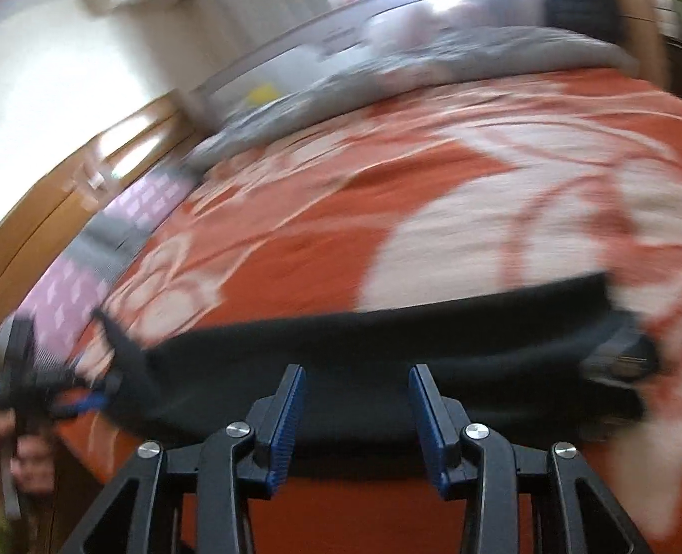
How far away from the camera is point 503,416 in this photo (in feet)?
0.496

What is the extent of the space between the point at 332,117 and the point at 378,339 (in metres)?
0.954

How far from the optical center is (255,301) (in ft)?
1.319

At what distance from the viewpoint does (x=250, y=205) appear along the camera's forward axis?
0.694 meters

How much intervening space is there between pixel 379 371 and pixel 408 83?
36.93 inches

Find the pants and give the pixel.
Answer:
[409, 359]

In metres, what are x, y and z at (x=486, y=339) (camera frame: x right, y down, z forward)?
(0.099, 0.042, 0.191)

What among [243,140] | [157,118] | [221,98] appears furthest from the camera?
[221,98]

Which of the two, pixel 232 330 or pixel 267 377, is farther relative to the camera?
pixel 232 330

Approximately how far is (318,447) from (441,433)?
0.153 m

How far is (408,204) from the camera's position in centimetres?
40.1

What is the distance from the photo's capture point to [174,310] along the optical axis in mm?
514

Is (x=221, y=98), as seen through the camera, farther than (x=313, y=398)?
Yes

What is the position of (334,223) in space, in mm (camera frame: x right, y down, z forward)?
(-10, -80, 453)

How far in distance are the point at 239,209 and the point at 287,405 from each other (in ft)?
2.277

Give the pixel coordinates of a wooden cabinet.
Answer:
(59, 194)

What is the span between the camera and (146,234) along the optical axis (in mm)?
1033

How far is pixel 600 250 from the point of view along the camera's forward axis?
0.681 feet

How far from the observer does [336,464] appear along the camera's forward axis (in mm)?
192
